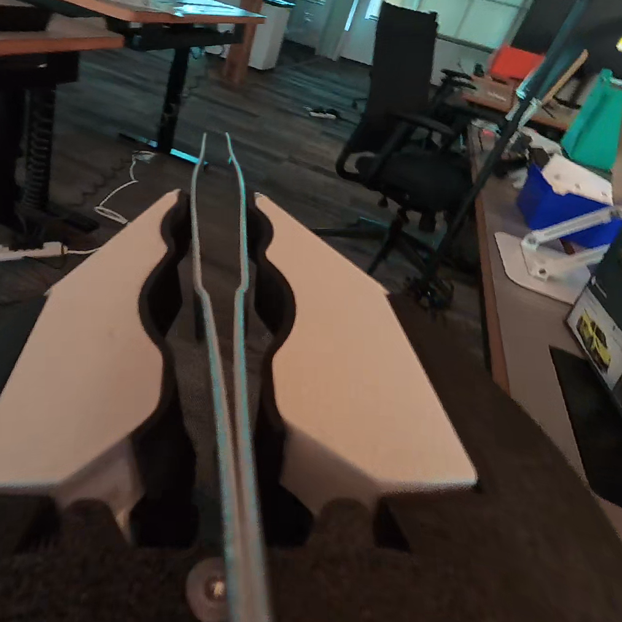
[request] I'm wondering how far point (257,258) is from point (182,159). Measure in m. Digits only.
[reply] 2.78
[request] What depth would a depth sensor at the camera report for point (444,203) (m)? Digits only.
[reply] 1.84
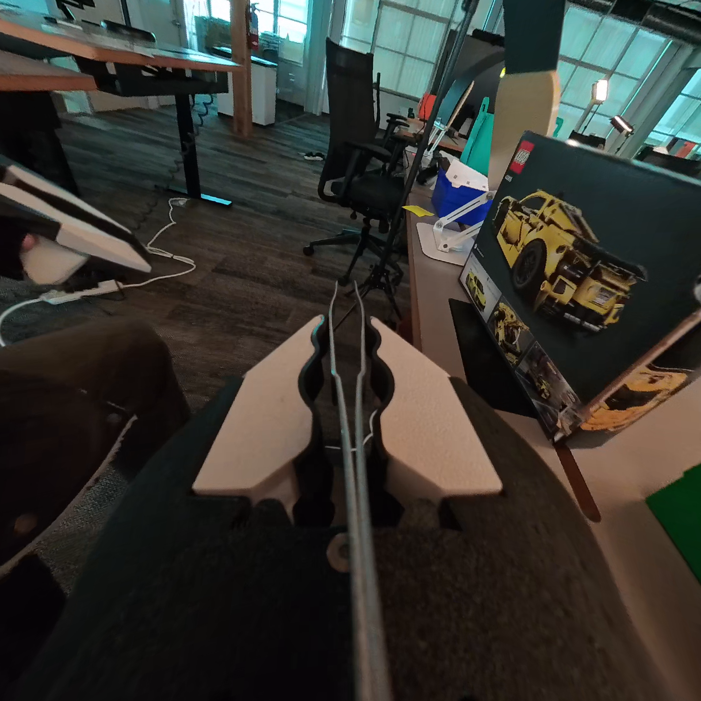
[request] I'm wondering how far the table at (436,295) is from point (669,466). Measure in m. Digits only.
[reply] 0.39
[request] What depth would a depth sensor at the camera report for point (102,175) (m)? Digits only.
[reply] 2.19
